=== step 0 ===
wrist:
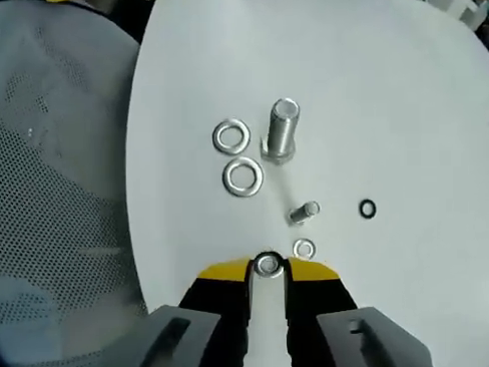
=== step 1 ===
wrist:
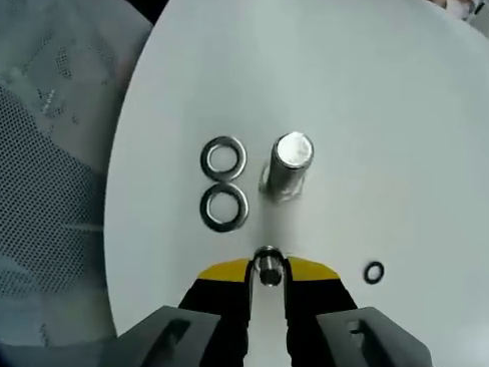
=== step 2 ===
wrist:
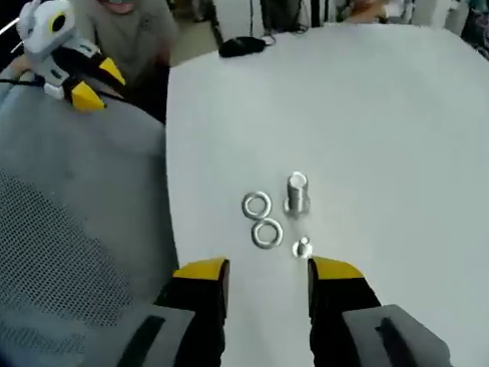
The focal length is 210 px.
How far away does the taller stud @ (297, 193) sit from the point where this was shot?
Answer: 19.2 cm
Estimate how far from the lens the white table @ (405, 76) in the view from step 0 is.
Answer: 21.5 cm
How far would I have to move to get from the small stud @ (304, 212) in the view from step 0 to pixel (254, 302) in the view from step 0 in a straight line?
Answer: 9.8 cm
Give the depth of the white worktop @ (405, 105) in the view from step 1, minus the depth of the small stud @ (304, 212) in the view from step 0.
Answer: 3.7 cm
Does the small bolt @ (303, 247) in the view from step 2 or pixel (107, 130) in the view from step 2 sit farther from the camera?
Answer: Pixel (107, 130) in the view from step 2
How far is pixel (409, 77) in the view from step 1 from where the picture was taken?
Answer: 17.1 cm
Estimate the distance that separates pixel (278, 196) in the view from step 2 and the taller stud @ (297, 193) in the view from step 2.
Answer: 6.7 cm
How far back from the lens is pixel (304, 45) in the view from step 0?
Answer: 23.2 cm
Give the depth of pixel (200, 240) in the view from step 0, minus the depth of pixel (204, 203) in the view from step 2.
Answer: -9.5 cm
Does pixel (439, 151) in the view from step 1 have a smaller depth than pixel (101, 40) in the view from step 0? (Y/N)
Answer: Y
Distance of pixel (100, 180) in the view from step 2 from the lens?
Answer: 23.3 cm
